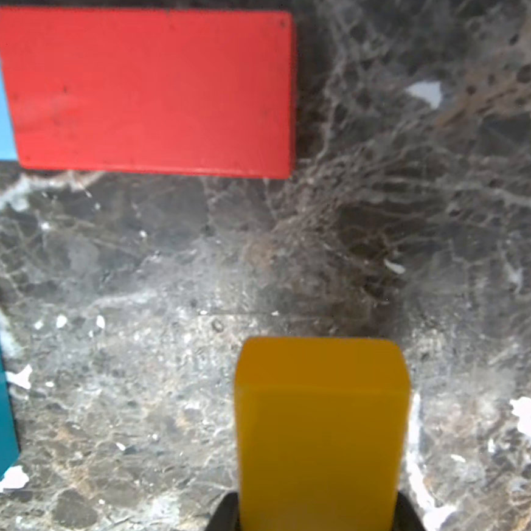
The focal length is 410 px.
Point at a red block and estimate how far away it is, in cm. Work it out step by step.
Location: (144, 90)
Endpoints: (6, 89), (294, 95)
Size in the image = √((294 - 6)² + (95 - 89)²) = 288 px
Real size ≈ 6.0 cm
Distance from the camera = focal length · real size / size in the image = 410 · 6.0 / 288 = 8.5 cm
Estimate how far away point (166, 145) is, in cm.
8.7
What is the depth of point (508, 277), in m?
0.108
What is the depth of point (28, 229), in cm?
11.0
